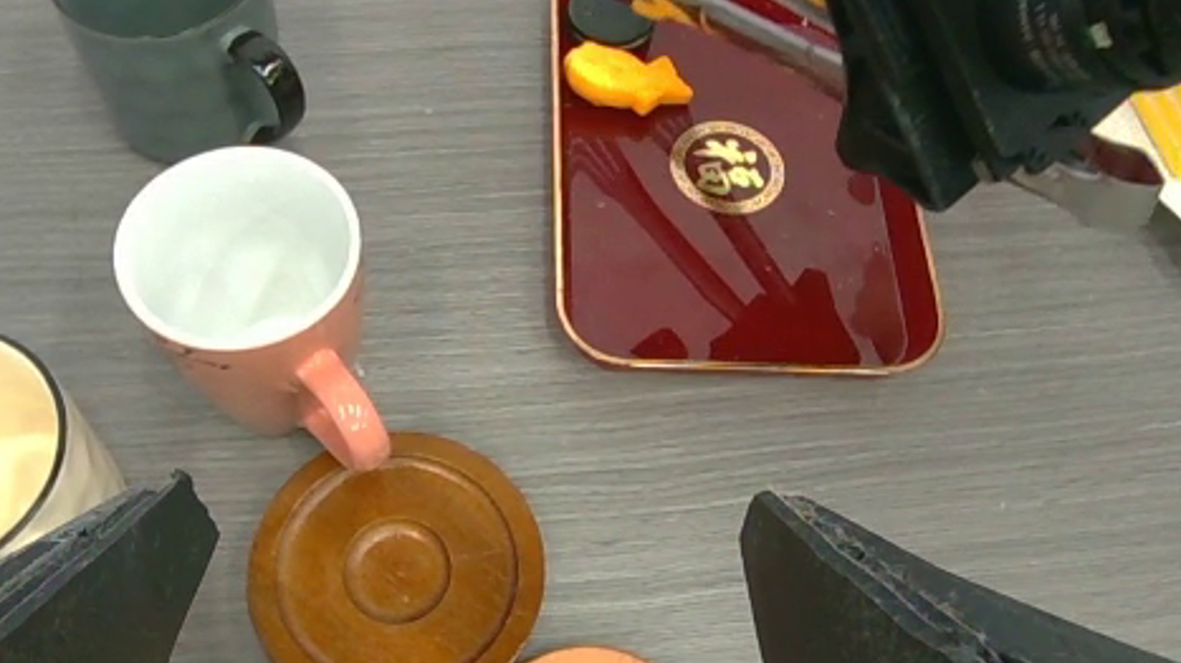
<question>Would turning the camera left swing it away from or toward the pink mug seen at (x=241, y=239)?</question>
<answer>Toward</answer>
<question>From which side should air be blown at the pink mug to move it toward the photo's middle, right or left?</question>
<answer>Left</answer>
